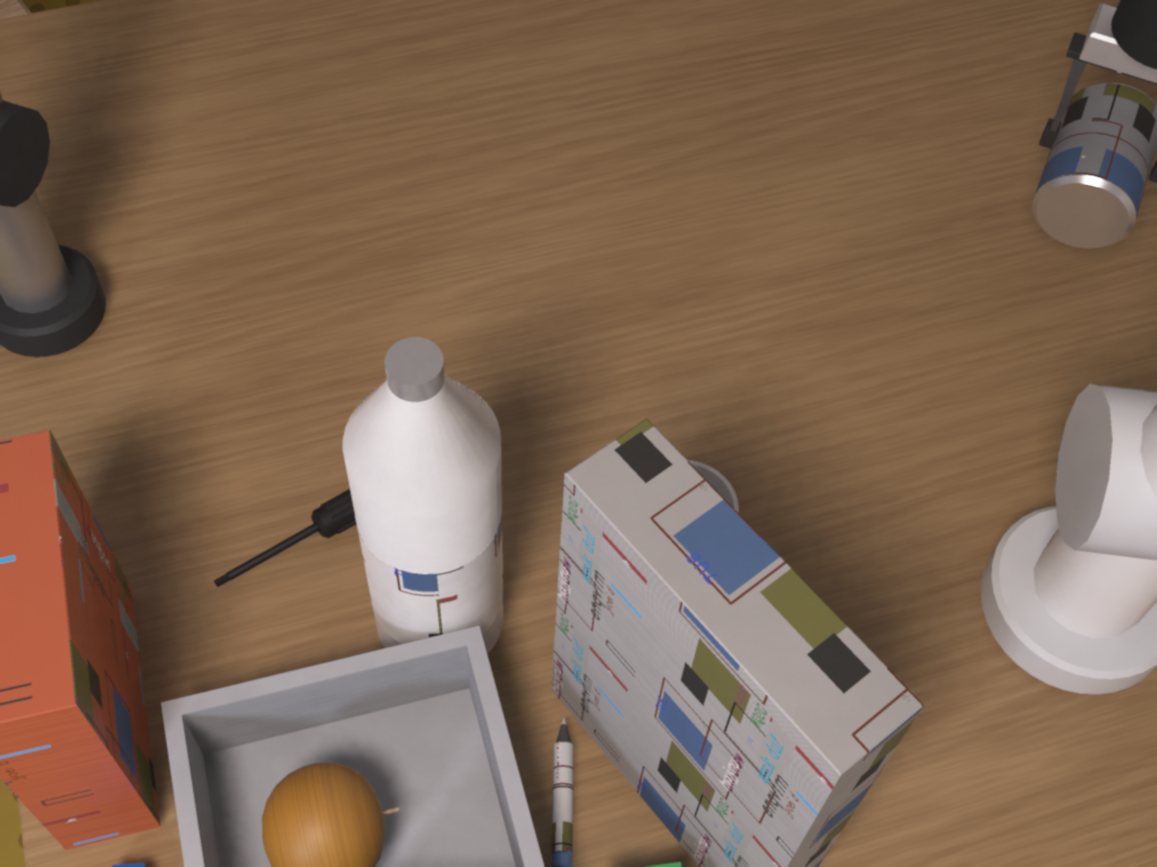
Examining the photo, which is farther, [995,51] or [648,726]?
[995,51]

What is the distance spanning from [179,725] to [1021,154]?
84.3cm

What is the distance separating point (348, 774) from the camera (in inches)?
34.48

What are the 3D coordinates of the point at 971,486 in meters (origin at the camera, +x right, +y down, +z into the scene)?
(0.292, 0.039, 1.079)

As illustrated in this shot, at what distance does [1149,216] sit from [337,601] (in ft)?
2.457

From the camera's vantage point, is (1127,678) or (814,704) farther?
(1127,678)

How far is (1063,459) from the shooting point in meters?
0.912

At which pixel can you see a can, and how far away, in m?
(1097, 167), 1.047 m

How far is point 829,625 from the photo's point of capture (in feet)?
2.278

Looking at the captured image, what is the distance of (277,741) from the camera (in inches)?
37.46

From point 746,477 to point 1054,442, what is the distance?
240 millimetres

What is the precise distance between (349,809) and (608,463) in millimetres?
281

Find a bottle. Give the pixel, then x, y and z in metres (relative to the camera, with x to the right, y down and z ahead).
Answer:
[427,500], at (-0.081, 0.036, 0.783)

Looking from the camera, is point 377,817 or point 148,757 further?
point 148,757

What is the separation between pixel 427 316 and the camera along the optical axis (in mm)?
1142

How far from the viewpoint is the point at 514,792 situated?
86.6 cm

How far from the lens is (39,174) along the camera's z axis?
3.249 feet

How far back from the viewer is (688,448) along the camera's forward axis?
1087mm

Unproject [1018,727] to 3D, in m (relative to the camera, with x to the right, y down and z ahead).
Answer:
(0.297, 0.199, 0.980)
